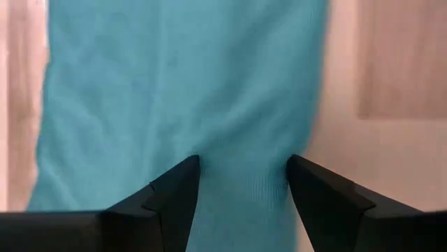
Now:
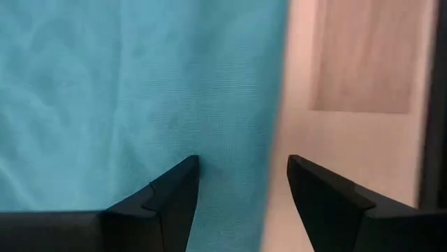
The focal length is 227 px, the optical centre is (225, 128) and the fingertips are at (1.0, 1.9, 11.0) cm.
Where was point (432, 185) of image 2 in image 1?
out of view
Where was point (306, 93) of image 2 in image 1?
[351, 100]
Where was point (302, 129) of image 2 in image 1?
[347, 139]
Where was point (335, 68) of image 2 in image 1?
[383, 70]
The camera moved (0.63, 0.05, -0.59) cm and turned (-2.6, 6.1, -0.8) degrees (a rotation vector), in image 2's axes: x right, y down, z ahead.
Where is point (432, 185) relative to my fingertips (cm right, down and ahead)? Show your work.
Same point in image 1: out of view, so can't triangulate
Depth ≈ 11.4 cm
Right of the camera ≈ 10.6 cm
Down from the camera ≈ 2.9 cm
Offset = (right, down, depth) - fingertips = (10.6, 2.9, 11.4) - (1.0, 1.9, 11.0) = (9.6, 1.0, 0.4) cm
Would the fingertips close on that exact spot? no
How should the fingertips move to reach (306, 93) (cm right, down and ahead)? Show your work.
Same point in image 1: (351, 100)
Lens distortion: small
With the camera's turn undone = (351, 100) rotated by (2.6, -6.1, 0.8) degrees = (322, 93)
Disparity in x = 322 - 306 = 16 px
Pixels from centre = 322 - 225 = 97 px
Depth = (focal length · move right - pixels from centre · move ahead) / disparity = (227 · 0.63 - 97 · (-0.59)) / 16 = (143.01 - (-57.23)) / 16 = 200.24 / 16 = 12.5 cm
Right of the camera = (x - centre x) · depth / focal length = (306 - 225) · 12.5 / 227 = 4.5 cm
Down from the camera = (y - centre y) · depth / focal length = (93 - 128) · 12.5 / 227 = -1.9 cm
Offset = (right, down, depth) - fingertips = (4.5, -1.9, 12.5) - (1.0, 1.9, 11.0) = (3.5, -3.8, 1.5) cm
Would the fingertips close on that exact spot? no
